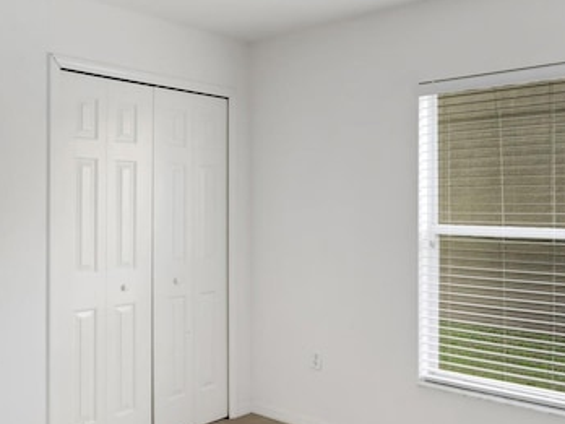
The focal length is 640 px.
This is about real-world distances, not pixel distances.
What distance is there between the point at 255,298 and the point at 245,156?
94cm

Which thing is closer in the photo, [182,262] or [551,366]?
[551,366]

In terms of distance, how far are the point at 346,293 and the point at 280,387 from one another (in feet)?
2.75

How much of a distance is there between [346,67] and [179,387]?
7.06 ft

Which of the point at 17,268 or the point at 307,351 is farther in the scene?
the point at 307,351

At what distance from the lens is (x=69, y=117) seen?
10.6 feet

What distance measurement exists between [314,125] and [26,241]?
70.7 inches

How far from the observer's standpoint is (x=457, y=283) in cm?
340

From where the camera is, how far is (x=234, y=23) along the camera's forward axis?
12.4ft

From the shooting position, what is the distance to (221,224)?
4.13 m

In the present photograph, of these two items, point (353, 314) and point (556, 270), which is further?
point (353, 314)

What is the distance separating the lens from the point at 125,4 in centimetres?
339

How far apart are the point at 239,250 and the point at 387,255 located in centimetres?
106

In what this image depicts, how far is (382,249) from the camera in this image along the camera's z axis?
11.9 ft

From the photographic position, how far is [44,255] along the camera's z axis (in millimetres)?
3132

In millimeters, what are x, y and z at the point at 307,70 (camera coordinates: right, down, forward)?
(151, -870, 3939)

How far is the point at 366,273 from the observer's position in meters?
3.69

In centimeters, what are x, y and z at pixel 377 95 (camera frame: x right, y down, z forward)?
(53, -66, 362)

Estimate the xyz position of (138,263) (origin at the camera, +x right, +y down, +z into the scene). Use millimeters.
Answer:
(-822, 296, 3626)

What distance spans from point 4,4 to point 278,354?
2590mm

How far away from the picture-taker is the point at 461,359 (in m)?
3.38
